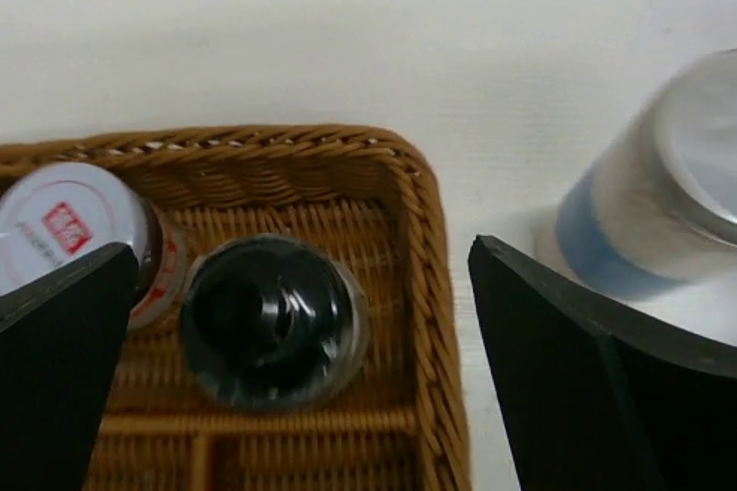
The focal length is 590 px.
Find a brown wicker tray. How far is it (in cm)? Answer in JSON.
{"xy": [379, 460], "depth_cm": 27.0}
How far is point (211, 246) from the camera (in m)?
0.32
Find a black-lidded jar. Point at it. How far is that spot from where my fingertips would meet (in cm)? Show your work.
Where the fingertips would meet: at (300, 254), depth ~ 14.9 cm
Black-lidded jar: at (273, 323), depth ~ 17.2 cm
Ahead = object depth - fingertip depth = 17.2 - 14.9 = 2.3 cm
Right of the fingertips ~ -0.9 cm
Down from the fingertips ~ 2.3 cm
Straight-line distance = sqrt(ahead**2 + right**2 + down**2) = sqrt(2.3**2 + (-0.9)**2 + 2.3**2) = 3.4 cm
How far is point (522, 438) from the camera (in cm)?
11.1
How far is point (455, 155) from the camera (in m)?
0.33
